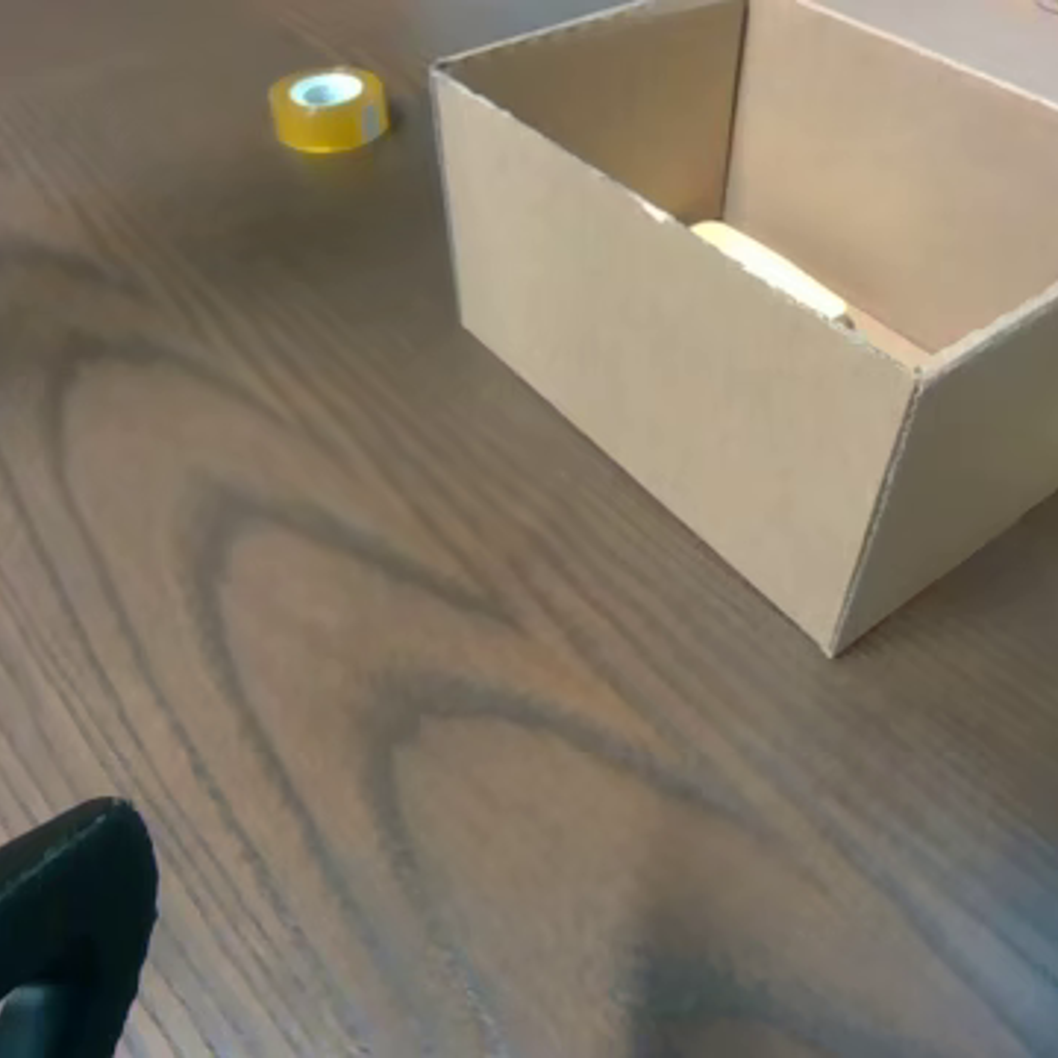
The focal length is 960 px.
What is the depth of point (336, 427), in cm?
32.6
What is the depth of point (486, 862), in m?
0.225
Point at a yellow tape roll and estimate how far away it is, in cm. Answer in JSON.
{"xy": [324, 101], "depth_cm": 45.2}
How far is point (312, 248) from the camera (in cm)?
40.1
